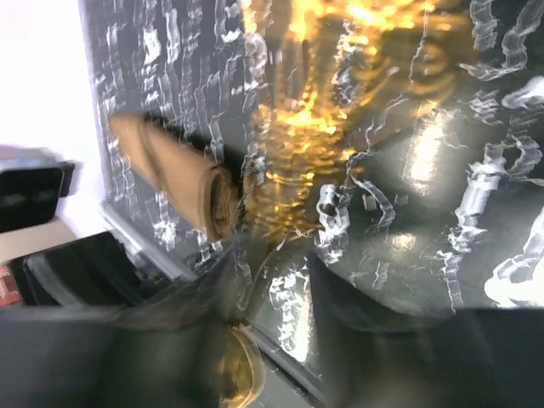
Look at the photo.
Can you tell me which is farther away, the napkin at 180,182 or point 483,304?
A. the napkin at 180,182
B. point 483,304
A

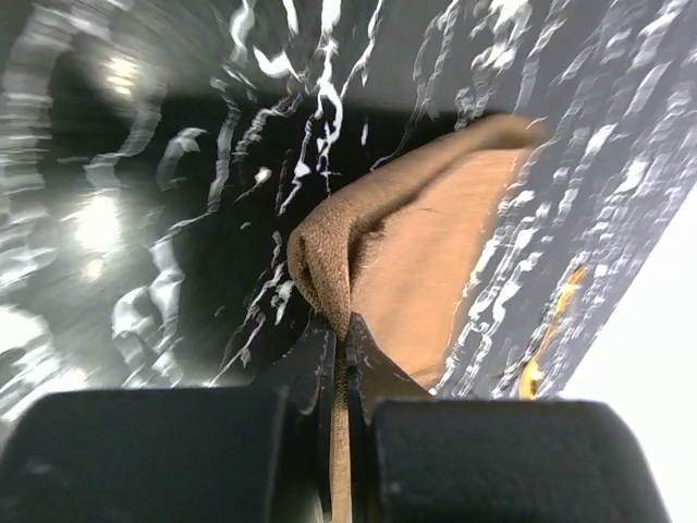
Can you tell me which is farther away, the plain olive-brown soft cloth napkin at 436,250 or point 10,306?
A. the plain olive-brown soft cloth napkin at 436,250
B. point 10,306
A

